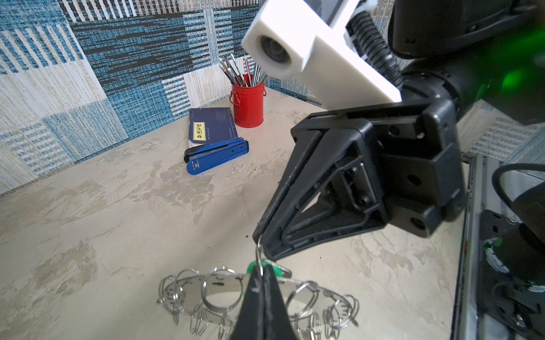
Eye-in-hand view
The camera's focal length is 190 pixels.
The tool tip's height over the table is 8.2in.
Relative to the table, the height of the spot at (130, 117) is 1.5in.
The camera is 12.2in above the table.
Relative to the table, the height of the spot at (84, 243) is 0.0in.
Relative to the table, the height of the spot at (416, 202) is 8.8in.
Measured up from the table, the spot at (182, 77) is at 3.7in.
